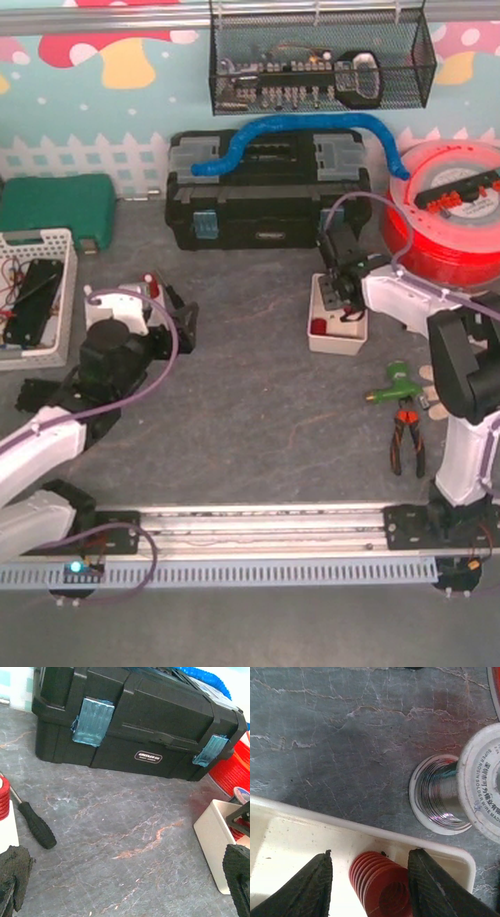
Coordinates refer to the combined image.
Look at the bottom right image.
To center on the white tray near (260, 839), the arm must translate left.
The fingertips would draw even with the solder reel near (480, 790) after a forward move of 0.019 meters.
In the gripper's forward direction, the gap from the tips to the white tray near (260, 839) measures 0.025 meters.
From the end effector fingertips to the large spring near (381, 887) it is 0.013 meters.
